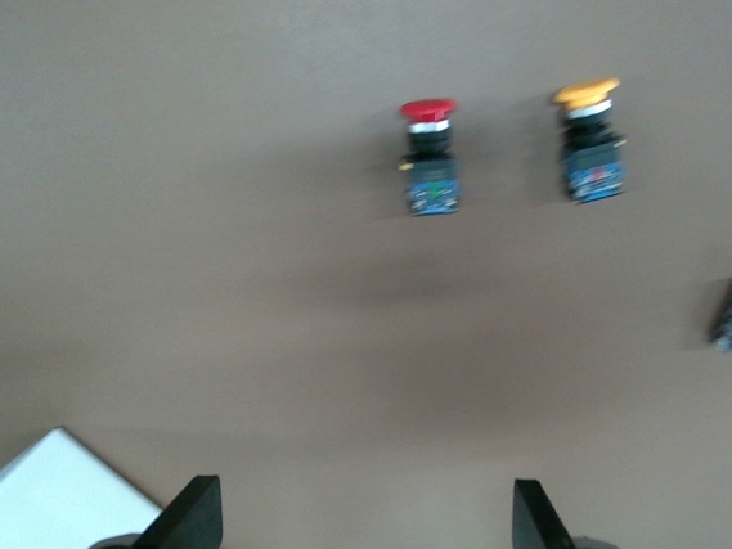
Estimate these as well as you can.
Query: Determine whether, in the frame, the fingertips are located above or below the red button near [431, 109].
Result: below
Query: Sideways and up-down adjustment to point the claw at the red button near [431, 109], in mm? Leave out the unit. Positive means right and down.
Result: [31, -175]
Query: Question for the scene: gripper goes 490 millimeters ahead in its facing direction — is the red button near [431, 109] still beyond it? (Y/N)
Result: N
